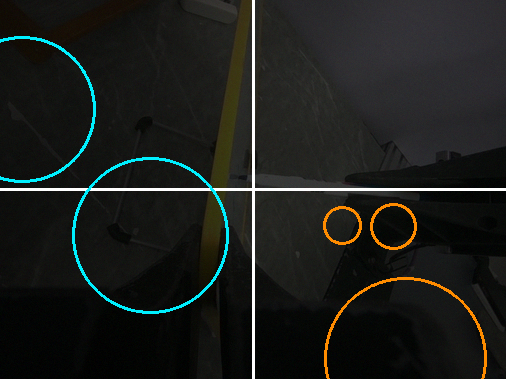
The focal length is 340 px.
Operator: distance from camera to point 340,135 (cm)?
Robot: 69.9
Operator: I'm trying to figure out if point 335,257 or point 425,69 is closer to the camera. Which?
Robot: point 335,257
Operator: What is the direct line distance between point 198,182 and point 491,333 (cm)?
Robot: 79.9
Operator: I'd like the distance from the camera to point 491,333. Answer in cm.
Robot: 81.3
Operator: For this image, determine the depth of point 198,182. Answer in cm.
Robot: 42.8
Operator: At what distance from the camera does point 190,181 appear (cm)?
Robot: 41.8
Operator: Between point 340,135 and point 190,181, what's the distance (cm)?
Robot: 39.0
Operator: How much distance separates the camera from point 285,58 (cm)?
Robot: 67.1
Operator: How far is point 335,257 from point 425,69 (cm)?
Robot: 45.8
